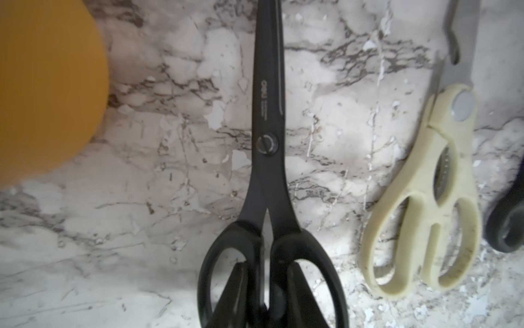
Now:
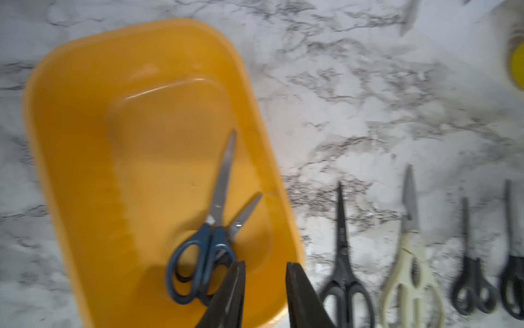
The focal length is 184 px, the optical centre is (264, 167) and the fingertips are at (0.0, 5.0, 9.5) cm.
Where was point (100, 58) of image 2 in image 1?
out of view
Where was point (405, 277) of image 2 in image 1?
[423, 184]
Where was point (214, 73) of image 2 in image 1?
out of view
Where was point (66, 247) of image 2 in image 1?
out of view
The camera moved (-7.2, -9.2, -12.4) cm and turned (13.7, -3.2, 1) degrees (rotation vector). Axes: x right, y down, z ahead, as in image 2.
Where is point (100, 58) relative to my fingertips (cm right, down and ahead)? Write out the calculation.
Same point in image 1: out of view, so can't triangulate
Depth ≈ 16.3 cm
Right of the camera ≈ -14.6 cm
Down from the camera ≈ -9.1 cm
Offset = (right, down, depth) - fingertips = (-14.6, -9.1, 16.3) - (0.0, 5.0, 9.5) = (-14.6, -14.1, 6.8) cm
Would closing now pinch that exact spot? no
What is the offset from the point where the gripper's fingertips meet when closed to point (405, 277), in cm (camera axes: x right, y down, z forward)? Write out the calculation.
Same point in image 1: (423, 184)
Lens distortion: small, but non-square pixels can throw off triangulation
Depth ≈ 21.8 cm
Right of the camera ≈ 16.7 cm
Down from the camera ≈ 12.3 cm
Offset = (right, down, depth) - fingertips = (16.7, 12.3, 21.8) - (0.0, 5.0, 9.5) = (16.7, 7.3, 12.3) cm
Would closing now pinch that exact spot? no
